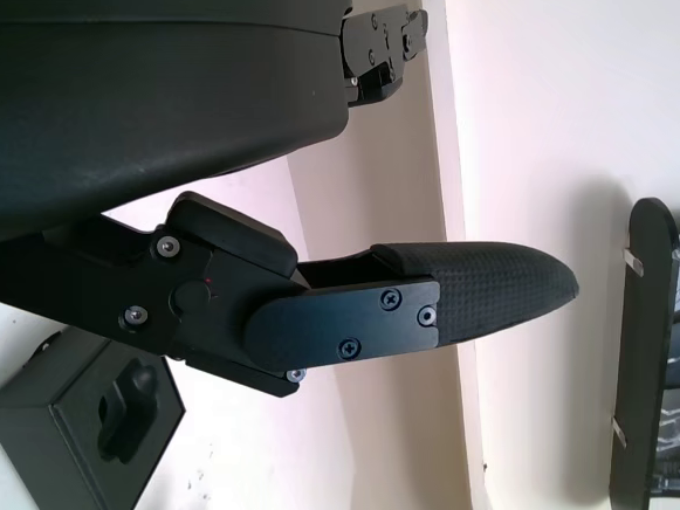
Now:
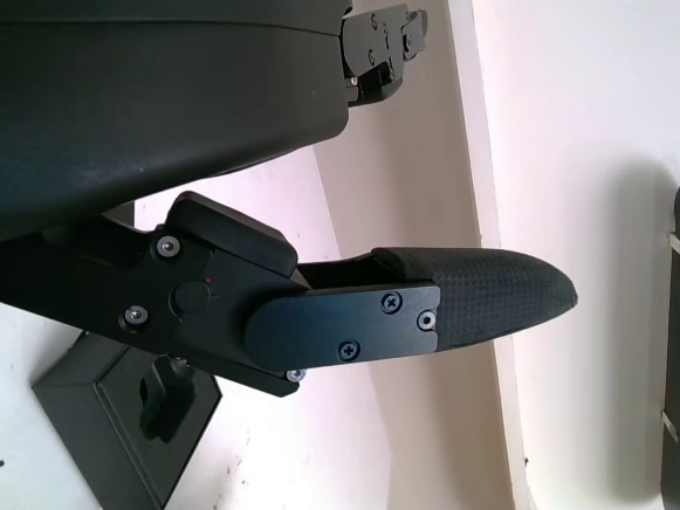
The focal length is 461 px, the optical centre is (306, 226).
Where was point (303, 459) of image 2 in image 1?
[267, 469]
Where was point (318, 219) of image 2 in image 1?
[288, 226]
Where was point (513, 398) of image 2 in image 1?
[474, 406]
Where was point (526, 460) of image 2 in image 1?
[485, 466]
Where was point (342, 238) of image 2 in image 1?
[311, 245]
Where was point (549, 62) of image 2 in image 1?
[518, 80]
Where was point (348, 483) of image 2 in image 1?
[311, 491]
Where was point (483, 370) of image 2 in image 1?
[447, 378]
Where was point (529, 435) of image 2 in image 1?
[489, 442]
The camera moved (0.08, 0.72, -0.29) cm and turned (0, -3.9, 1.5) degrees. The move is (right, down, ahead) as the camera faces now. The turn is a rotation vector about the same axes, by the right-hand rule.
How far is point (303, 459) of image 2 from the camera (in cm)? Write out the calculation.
In image 1: (267, 469)
Lens distortion: small
Corrected for the turn = (267, 469) rotated by (0, 3.9, -1.5) degrees = (305, 469)
Disparity in y = 469 - 459 = 10 px
Pixels from centre = 469 - 226 = 243 px
Depth = (focal length × move down - pixels from centre × move ahead) / disparity = (461 × 0.72 - 243 × (-0.29)) / 10 = (331.92 - (-70.47)) / 10 = 402.39 / 10 = 40.2 cm
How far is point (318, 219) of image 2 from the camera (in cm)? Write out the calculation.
In image 1: (288, 226)
Lens distortion: small
Corrected for the turn = (288, 226) rotated by (0, 3.9, -1.5) degrees = (319, 226)
Disparity in y = 226 - 219 = 7 px, too small to triangulate
Depth ≈ 47.4 cm
